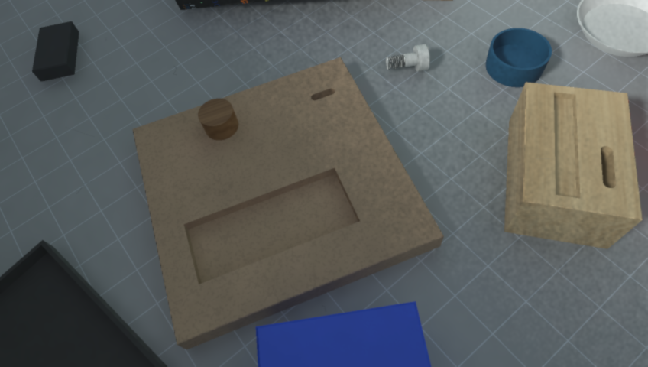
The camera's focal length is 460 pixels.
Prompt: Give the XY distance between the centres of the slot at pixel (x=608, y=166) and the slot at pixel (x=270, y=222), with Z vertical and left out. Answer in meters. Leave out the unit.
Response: 0.192

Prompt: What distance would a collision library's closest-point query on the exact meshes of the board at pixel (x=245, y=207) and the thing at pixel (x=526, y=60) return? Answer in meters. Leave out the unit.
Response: 0.098

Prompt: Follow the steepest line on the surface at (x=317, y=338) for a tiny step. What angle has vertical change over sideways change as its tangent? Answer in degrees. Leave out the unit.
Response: 0

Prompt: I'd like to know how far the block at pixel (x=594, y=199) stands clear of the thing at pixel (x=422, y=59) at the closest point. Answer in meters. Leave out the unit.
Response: 0.069

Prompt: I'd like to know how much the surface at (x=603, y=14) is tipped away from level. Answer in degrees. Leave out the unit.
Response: 0

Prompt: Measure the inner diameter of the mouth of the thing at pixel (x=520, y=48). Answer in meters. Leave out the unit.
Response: 0.039

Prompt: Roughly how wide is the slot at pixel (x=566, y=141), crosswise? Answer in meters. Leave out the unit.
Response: 0.012

